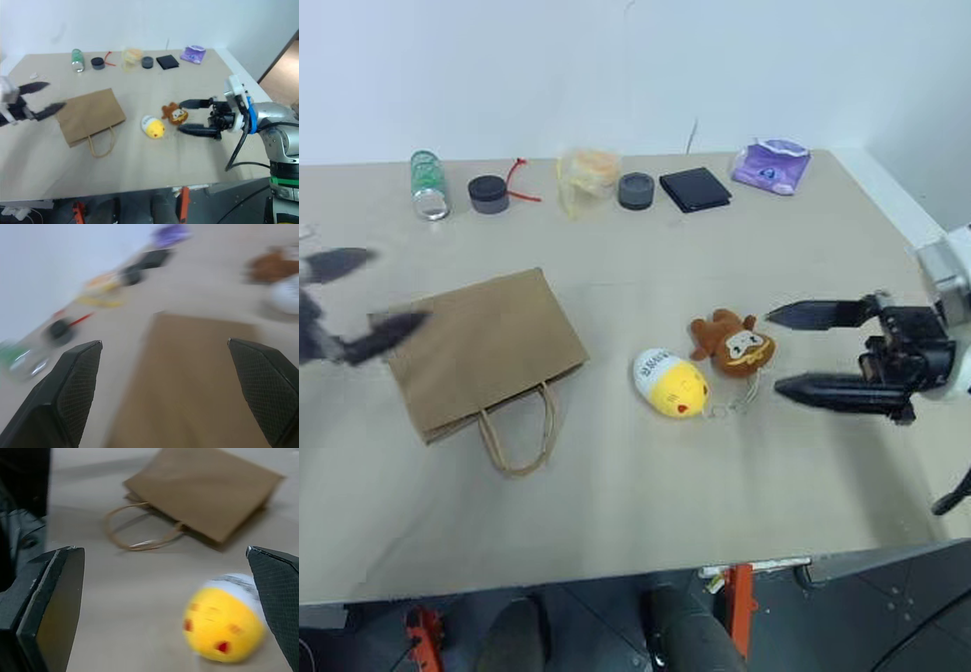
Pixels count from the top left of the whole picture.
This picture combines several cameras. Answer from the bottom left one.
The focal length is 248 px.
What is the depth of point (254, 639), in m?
0.187
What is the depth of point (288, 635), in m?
0.075
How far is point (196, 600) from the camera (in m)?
0.211
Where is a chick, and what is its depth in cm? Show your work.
Location: (224, 619)
Endpoints: (210, 580), (235, 662)
Size in pixels = sqrt((235 - 210)**2 + (662 - 580)**2) = 86 px
Physical size ~ 6.7 cm
Distance = focal length * physical size / size in pixels = 248 * 6.7 / 86 = 19.3 cm
